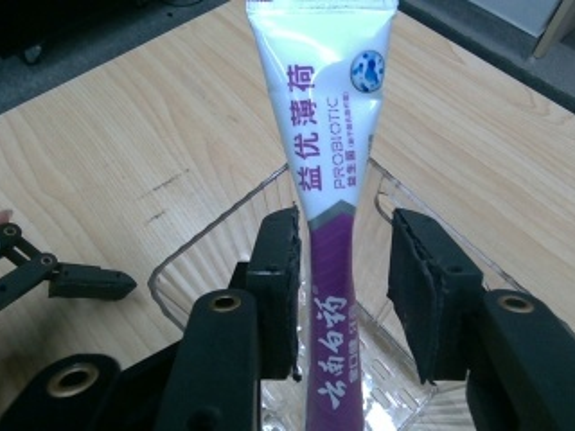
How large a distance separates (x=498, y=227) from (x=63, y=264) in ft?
0.87

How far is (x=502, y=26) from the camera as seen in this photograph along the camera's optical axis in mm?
1208

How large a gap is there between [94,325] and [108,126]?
15.9 centimetres

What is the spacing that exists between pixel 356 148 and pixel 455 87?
271 mm

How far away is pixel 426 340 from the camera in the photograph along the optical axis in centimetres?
7.5

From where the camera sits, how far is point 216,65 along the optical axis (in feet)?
1.13

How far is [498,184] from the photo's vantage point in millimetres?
271

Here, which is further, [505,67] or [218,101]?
[505,67]

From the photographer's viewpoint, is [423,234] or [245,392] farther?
[423,234]

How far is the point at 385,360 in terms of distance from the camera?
8.37 inches

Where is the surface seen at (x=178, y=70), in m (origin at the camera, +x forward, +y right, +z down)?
(0.344, -0.094, -0.126)

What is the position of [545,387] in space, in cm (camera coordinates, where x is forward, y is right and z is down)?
(4.8, 3.4, 2.2)

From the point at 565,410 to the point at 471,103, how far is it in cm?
31.3

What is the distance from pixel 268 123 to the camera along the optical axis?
0.31m

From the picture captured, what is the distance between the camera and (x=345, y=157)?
0.322 ft

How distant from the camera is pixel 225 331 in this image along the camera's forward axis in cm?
6.3

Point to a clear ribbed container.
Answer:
(203, 243)

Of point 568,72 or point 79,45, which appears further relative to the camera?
point 79,45
